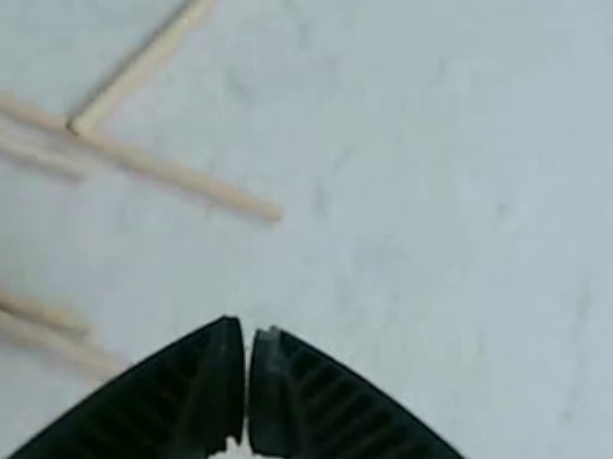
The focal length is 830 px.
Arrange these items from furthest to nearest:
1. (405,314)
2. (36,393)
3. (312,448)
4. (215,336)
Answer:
(405,314) → (36,393) → (215,336) → (312,448)

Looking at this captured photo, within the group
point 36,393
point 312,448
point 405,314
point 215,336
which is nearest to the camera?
point 312,448

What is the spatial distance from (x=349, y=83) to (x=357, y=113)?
0.43 inches

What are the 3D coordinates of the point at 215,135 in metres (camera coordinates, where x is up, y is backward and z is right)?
(0.029, -0.256, -0.028)

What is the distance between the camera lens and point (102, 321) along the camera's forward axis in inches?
8.98

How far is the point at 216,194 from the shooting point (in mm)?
250

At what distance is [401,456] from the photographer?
0.103m

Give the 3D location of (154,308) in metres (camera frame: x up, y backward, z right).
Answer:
(-0.022, -0.233, -0.043)

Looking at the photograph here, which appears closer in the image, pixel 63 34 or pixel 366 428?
pixel 366 428

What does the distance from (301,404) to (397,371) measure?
5.33 inches

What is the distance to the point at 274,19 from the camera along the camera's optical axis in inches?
10.89

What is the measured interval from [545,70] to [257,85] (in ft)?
0.352

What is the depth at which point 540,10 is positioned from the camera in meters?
0.309

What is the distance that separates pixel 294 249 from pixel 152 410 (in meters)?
0.141

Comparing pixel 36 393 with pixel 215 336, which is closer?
pixel 215 336

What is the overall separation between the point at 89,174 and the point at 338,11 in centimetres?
10.4

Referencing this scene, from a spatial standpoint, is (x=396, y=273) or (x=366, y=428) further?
(x=396, y=273)

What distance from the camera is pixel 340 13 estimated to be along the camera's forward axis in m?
0.284

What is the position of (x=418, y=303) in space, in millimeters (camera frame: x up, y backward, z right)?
(-23, -256, 34)

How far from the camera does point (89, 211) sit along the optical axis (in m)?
0.237

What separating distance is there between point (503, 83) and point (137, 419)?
21.8 centimetres

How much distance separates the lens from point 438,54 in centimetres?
29.0

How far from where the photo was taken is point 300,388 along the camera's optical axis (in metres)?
0.119
